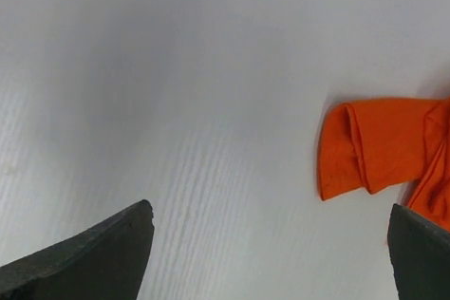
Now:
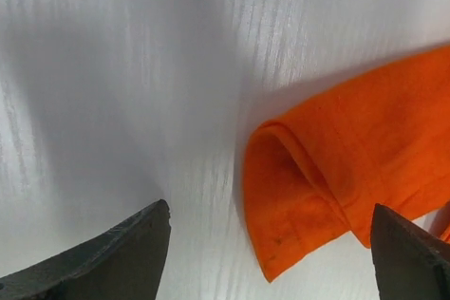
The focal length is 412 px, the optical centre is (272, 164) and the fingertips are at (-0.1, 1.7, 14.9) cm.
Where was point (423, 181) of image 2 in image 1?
[400, 161]
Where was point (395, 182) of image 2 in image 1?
[388, 156]
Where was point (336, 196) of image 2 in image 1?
[364, 153]
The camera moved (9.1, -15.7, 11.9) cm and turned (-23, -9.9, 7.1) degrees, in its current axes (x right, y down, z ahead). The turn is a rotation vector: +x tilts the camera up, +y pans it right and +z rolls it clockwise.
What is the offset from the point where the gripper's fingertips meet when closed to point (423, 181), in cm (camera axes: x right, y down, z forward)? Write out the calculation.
Match in image 1: (400, 161)
Lens distortion: small
Without the rotation = (400, 161) rotated by (23, 9.9, -7.1) degrees = (489, -47)
Disparity in y = -47 − 181 = -228 px
Pixels from centre = -47 − 164 = -211 px
Depth = (focal length × move down − pixels from centre × move ahead) / disparity = (412 × (-15.7) − (-211) × 11.9) / (-228) = (-6468.4 − (-2510.9)) / (-228) = -3957.5 / (-228) = 17.4 cm
Right of the camera = (x − centre x) × depth / focal length = (423 − 272) × 17.4 / 412 = 6.4 cm
Down from the camera = (y − centre y) × depth / focal length = (181 − 164) × 17.4 / 412 = 0.7 cm
Offset = (right, down, depth) − fingertips = (6.4, 0.7, 17.4) − (-0.1, 1.7, 14.9) = (6.5, -1.0, 2.5) cm
Between the fingers? no
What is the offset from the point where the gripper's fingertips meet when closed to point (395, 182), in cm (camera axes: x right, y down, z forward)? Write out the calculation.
Match in image 1: (388, 156)
Lens distortion: small
Without the rotation = (388, 156) rotated by (23, 9.9, -7.1) degrees = (474, -51)
Disparity in y = -51 − 182 = -233 px
Pixels from centre = -51 − 164 = -215 px
Depth = (focal length × move down − pixels from centre × move ahead) / disparity = (412 × (-15.7) − (-215) × 11.9) / (-233) = (-6468.4 − (-2558.5)) / (-233) = -3909.9 / (-233) = 16.8 cm
Right of the camera = (x − centre x) × depth / focal length = (395 − 272) × 16.8 / 412 = 5.0 cm
Down from the camera = (y − centre y) × depth / focal length = (182 − 164) × 16.8 / 412 = 0.7 cm
Offset = (right, down, depth) − fingertips = (5.0, 0.7, 16.8) − (-0.1, 1.7, 14.9) = (5.1, -1.0, 1.9) cm
Between the fingers? no
